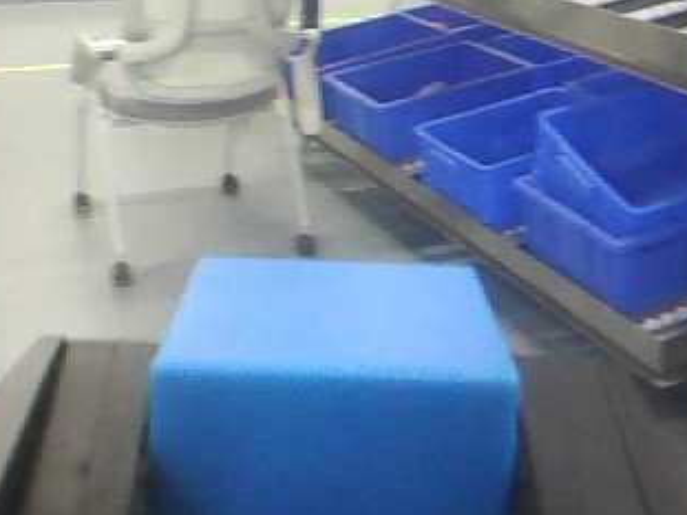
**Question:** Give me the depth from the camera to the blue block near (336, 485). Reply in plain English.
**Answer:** Roughly 0.09 m from the viewpoint.

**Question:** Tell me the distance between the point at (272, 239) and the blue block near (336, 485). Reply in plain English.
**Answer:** Around 2.80 m, point to point.

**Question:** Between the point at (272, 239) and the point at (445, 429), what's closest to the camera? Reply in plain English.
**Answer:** the point at (445, 429)

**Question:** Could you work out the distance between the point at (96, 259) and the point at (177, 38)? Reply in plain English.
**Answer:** About 0.66 m.

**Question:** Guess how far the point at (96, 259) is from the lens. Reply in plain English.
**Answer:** Its depth is about 2.83 m.

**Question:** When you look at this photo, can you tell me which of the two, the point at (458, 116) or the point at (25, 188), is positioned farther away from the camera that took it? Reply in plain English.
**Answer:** The point at (25, 188), it's more distant.

